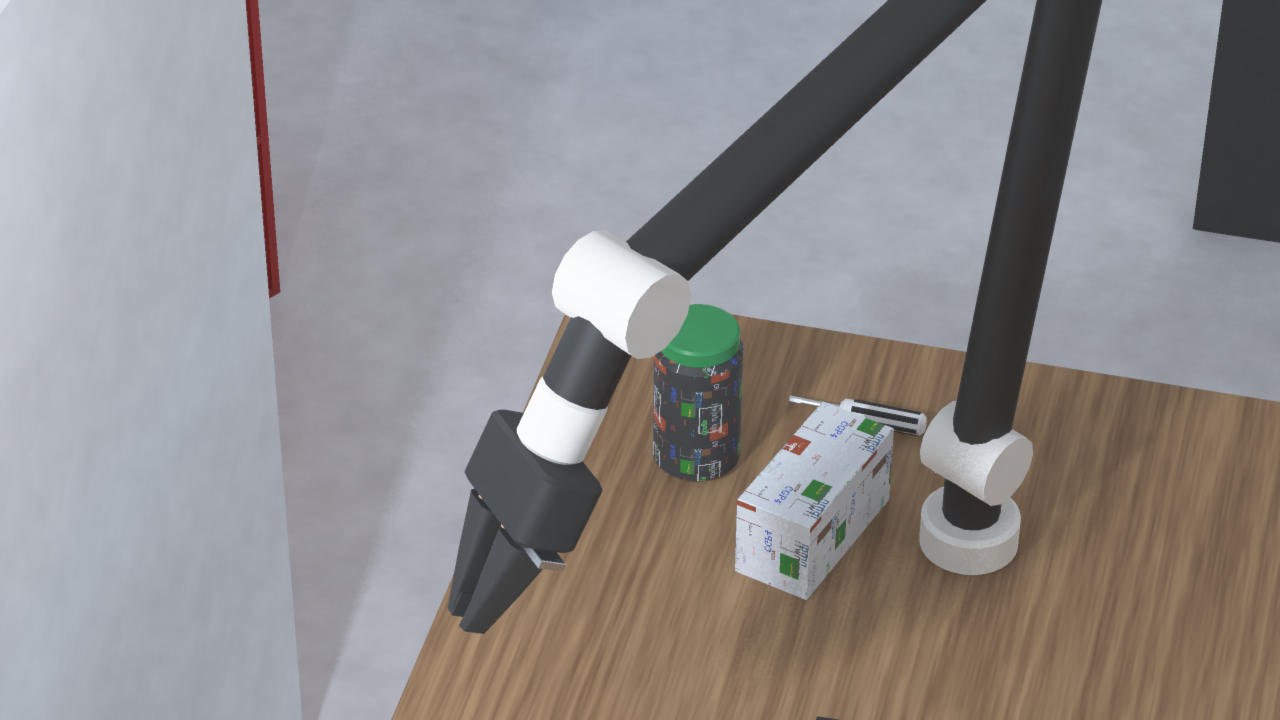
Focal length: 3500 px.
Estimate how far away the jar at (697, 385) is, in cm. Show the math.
True size ≈ 14.2 cm
Opposite edges: (695, 481), (700, 304)
Size in pixels = sqrt((700 - 695)^2 + (481 - 304)^2) = 177 px
Distance = focal length * true size / size in pixels = 3500 * 14.2 / 177 = 280.8 cm
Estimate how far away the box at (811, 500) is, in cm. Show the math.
True size ≈ 15.5 cm
Opposite edges: (750, 576), (876, 422)
Size in pixels = sqrt((876 - 750)^2 + (576 - 422)^2) = 199 px
Distance = focal length * true size / size in pixels = 3500 * 15.5 / 199 = 272.6 cm
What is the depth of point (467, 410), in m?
3.808
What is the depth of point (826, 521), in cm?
262.2
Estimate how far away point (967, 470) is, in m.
2.605
